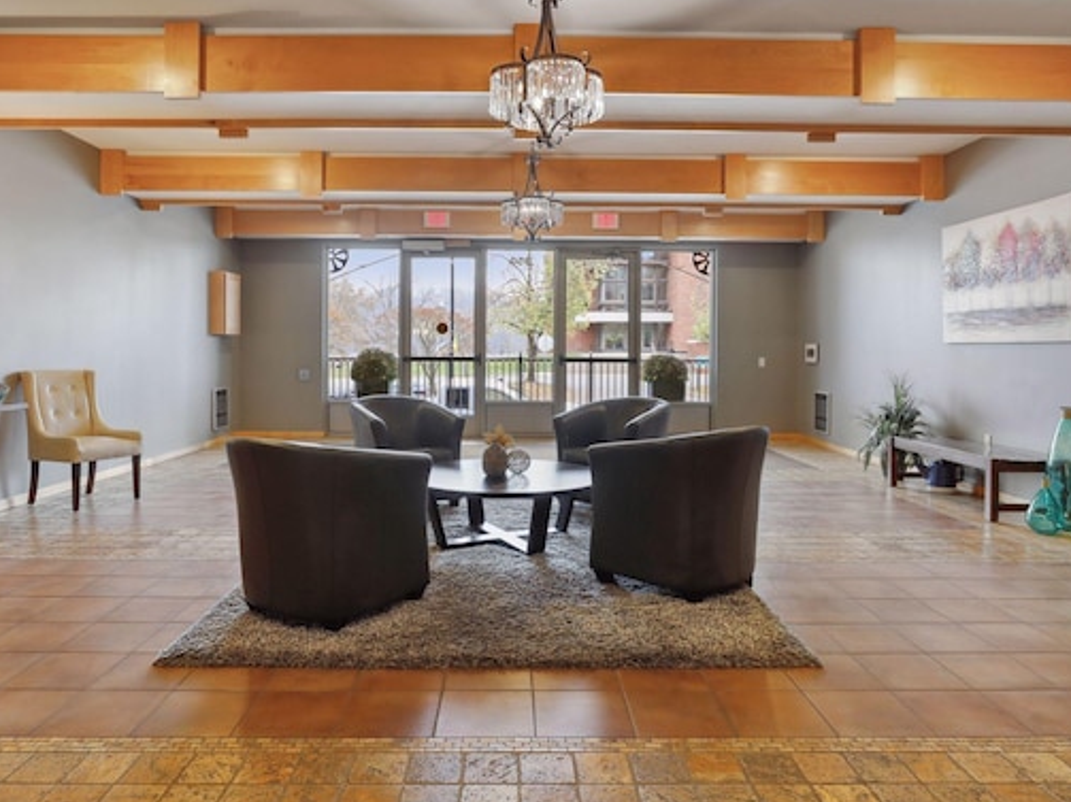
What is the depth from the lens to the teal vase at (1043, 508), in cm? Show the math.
Opposite edges: (1045, 473), (1045, 534)
Physical size parallel to the image plane ≈ 37.9 cm
Apparent size = 534 - 473 = 61 px
Focal length ≈ 750 px
Distance = focal length · physical size / apparent size = 750 · 37.9 / 61 = 466.0 cm
